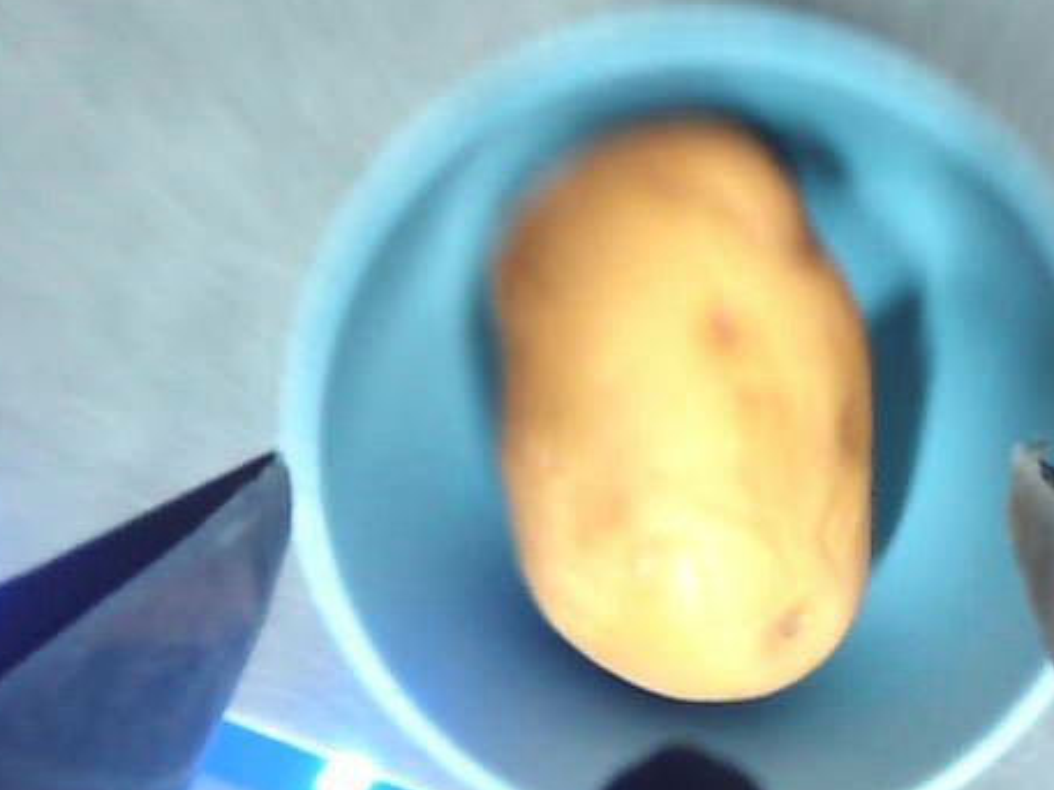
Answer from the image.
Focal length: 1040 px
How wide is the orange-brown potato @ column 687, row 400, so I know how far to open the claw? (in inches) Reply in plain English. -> 2.2 inches wide.
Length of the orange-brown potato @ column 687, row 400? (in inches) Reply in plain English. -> Maybe 3.5 inches.
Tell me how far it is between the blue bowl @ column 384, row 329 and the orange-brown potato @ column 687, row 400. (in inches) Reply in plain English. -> roughly 2.2 inches
